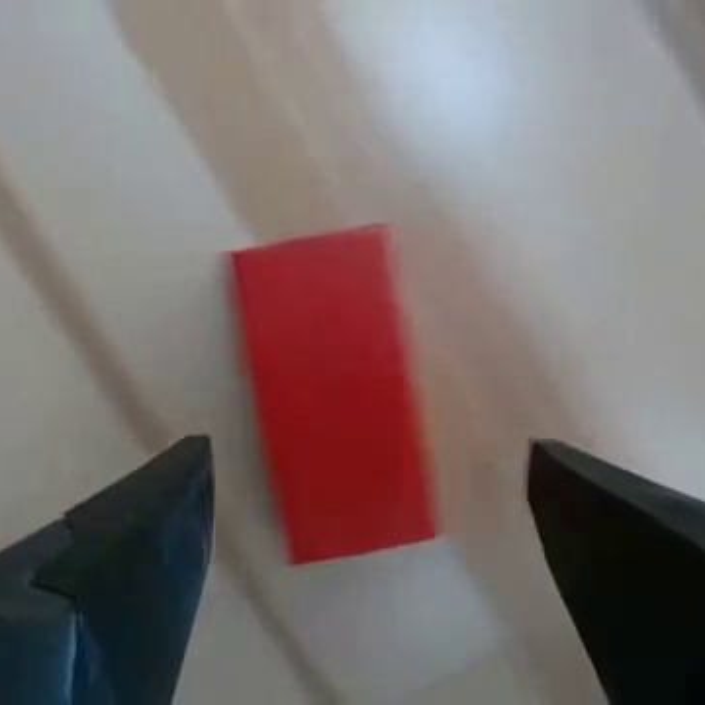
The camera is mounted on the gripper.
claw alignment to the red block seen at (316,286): 1.1 cm left / 2.7 cm up
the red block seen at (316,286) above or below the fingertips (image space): above
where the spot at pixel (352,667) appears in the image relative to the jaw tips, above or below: below
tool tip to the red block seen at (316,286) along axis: 1.8 cm
